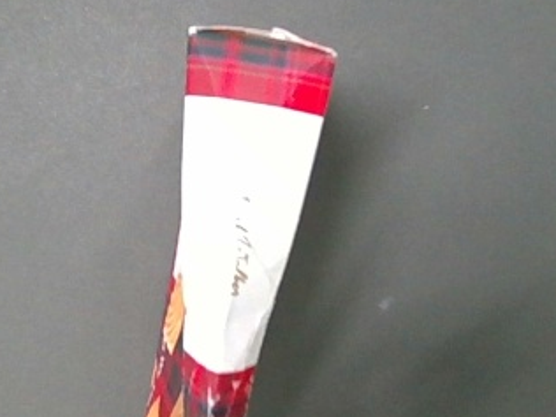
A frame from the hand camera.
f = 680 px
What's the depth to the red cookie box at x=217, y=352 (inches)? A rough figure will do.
7 inches
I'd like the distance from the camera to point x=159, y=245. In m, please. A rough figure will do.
0.29 meters
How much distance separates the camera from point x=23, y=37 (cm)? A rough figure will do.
29 centimeters
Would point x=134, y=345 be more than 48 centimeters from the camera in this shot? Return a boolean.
false
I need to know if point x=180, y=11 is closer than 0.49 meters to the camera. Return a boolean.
true
